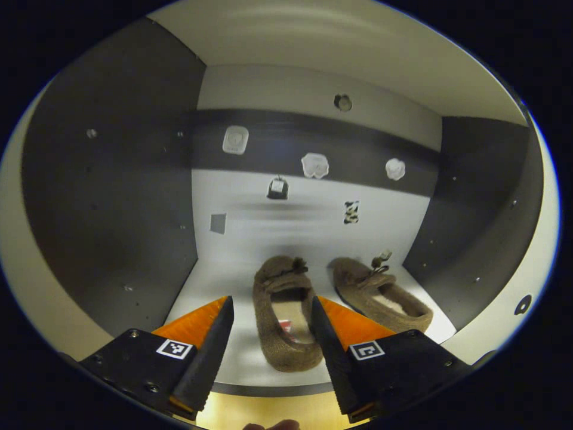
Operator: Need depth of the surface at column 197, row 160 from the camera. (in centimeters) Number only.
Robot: 26.6
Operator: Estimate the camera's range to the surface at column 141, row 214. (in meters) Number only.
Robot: 0.150
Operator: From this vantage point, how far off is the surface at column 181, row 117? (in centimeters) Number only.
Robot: 19.2
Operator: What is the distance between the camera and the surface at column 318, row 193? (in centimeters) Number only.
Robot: 31.2
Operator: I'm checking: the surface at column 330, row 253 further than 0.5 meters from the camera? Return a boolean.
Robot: false
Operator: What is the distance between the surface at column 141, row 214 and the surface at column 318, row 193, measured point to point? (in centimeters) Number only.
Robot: 25.9
